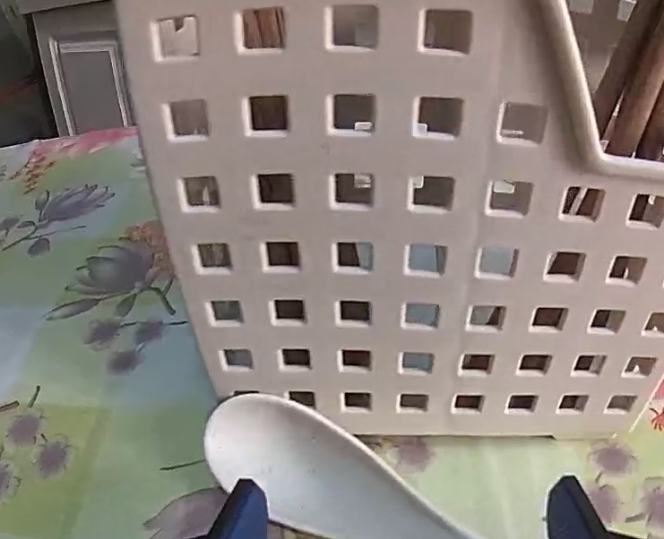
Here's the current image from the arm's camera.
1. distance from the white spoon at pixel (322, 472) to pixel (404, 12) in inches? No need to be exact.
The actual distance between the white spoon at pixel (322, 472) and pixel (404, 12) is close to 5 inches.
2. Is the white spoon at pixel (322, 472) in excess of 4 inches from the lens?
Yes
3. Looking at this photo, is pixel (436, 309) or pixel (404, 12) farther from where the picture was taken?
Between pixel (436, 309) and pixel (404, 12), the more distant from the lens is pixel (436, 309).
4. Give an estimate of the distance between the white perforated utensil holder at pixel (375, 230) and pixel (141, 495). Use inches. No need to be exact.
The vector from the white perforated utensil holder at pixel (375, 230) to pixel (141, 495) has a length of 5 inches.
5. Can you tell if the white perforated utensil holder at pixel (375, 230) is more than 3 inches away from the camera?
Yes
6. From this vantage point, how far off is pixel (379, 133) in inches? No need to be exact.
Pixel (379, 133) appears at a camera distance of 4 inches.
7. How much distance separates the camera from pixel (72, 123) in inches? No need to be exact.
Measured from the camera, pixel (72, 123) is 43 inches away.
